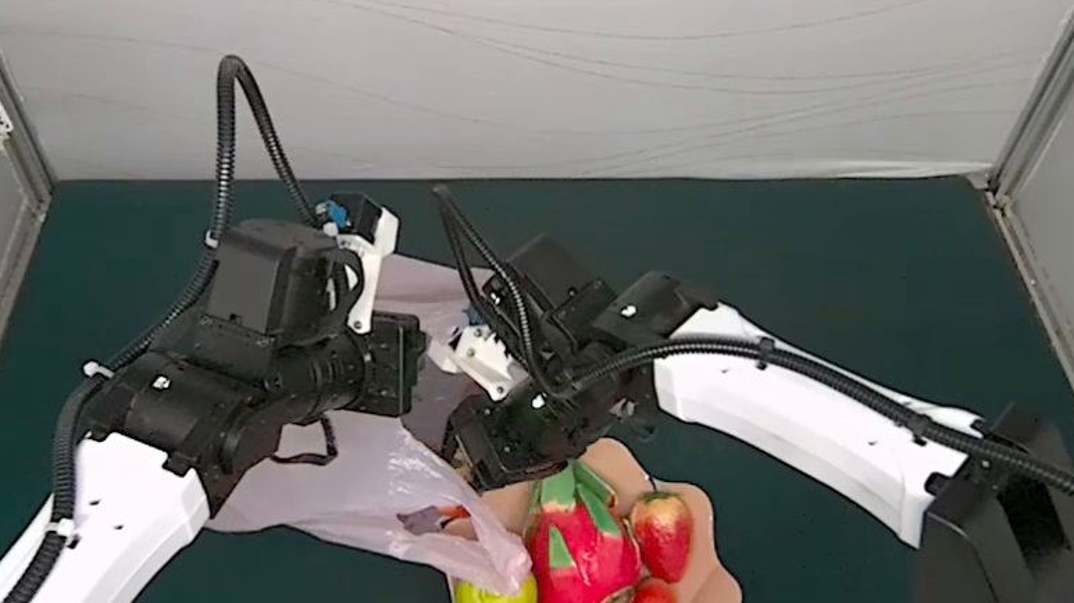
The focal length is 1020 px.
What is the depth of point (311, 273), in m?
0.590
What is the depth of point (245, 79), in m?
0.643
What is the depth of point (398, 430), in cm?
74.5
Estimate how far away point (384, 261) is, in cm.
69.8
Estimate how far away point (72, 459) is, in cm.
50.4
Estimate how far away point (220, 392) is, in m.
0.538
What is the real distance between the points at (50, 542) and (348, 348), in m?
0.247
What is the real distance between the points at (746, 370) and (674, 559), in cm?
34.2
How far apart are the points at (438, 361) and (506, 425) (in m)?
0.094
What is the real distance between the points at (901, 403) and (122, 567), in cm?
40.3
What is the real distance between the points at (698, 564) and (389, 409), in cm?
36.0
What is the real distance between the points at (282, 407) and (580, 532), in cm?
35.9
